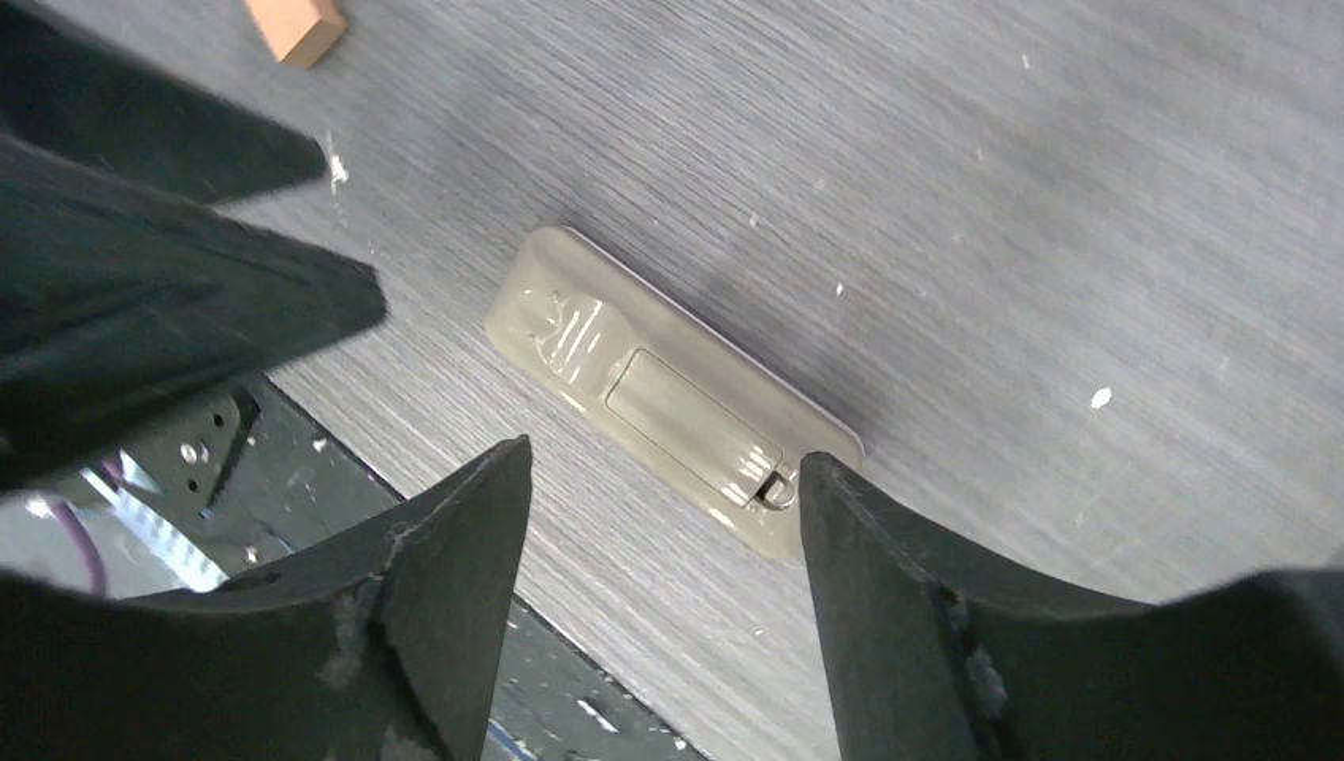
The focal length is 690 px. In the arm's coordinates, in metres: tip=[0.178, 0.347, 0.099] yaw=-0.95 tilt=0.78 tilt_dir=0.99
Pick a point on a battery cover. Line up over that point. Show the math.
Battery cover: at (682, 414)
Where the gripper would land: (736, 406)
Error right in the picture ~ -0.017 m
Error up in the picture ~ -0.004 m
Picture right, in the arm's axes = (cos(yaw), sin(yaw)) = (cos(-0.95), sin(-0.95)) = (0.582, -0.813)
Picture up, in the arm's axes = (-sin(yaw), cos(yaw)) = (0.813, 0.582)
Move = error right * picture right + error up * picture up = -0.017 * (0.582, -0.813) + (-0.004) * (0.813, 0.582) = (-0.013, 0.011) m
Target = tip + move = (0.178, 0.347) + (-0.013, 0.011) = (0.165, 0.358) m
Length of the move = sqrt((-0.013)**2 + 0.011**2) = 0.017 m
Lined up to begin with (within 0.02 m)? 0.017 < 0.02, so yes
